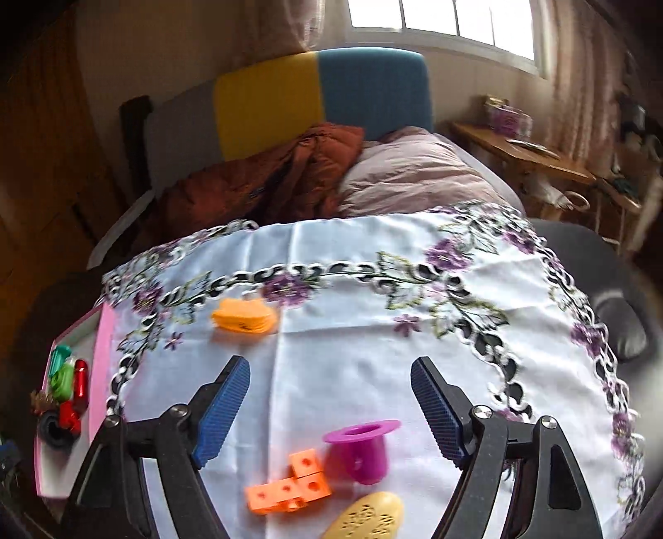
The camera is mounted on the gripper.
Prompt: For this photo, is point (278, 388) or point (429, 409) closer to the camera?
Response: Point (429, 409).

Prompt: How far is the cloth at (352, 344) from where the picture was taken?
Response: 24.3 cm.

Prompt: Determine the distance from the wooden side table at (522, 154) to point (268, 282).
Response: 88.2 cm.

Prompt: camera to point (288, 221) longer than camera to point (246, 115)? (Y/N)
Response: N.

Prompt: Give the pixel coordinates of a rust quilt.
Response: (265, 183)

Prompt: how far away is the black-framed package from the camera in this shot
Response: Can't see any black-framed package.

